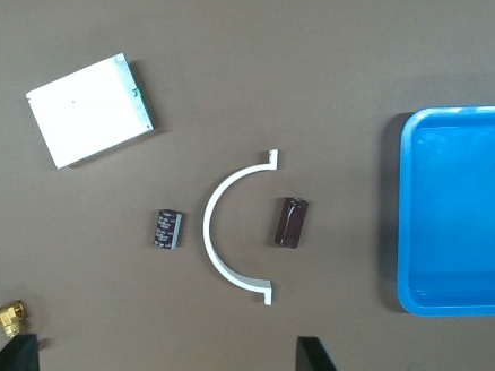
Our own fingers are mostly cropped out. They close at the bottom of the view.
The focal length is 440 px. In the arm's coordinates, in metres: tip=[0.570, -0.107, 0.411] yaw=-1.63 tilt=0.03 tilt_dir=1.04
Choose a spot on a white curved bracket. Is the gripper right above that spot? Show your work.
White curved bracket: at (254, 285)
Going straight down, the gripper lands at: (195, 218)
Error right in the image ≈ 0.076 m
Error up in the image ≈ -0.087 m
Image right, in the arm's axes = (cos(yaw), sin(yaw)) = (cos(-1.63), sin(-1.63)) = (-0.059, -0.998)
Image up, in the arm's axes = (-sin(yaw), cos(yaw)) = (0.998, -0.059)
Move = error right · image right + error up · image up = 0.076 · (-0.059, -0.998) + (-0.087) · (0.998, -0.059) = (-0.091, -0.071) m
New position = tip + move = (0.570, -0.107) + (-0.091, -0.071) = (0.479, -0.178) m
Distance to move = √((-0.091)² + (-0.071)²) = 0.115 m
Lined up (within 0.02 m)? 0.115 ≥ 0.02, so no
